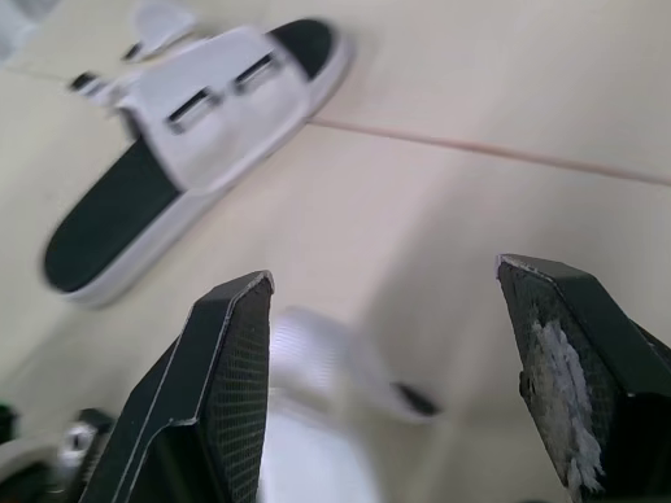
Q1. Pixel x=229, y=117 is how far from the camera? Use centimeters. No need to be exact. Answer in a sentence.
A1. The range from the camera to pixel x=229, y=117 is 30 centimeters.

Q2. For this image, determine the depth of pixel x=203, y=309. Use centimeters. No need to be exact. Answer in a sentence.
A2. Pixel x=203, y=309 sits 8 centimeters from the camera.

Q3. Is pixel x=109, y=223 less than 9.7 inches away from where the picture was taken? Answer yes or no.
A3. No

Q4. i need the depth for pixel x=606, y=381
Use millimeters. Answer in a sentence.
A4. Pixel x=606, y=381 appears at a camera distance of 62 millimeters.

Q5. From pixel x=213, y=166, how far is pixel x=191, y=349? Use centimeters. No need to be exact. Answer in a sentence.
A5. The distance separating pixel x=213, y=166 and pixel x=191, y=349 is roughly 26 centimeters.

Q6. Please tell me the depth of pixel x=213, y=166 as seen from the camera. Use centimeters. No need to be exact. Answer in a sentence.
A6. From the viewpoint of this photo, pixel x=213, y=166 is 31 centimeters away.

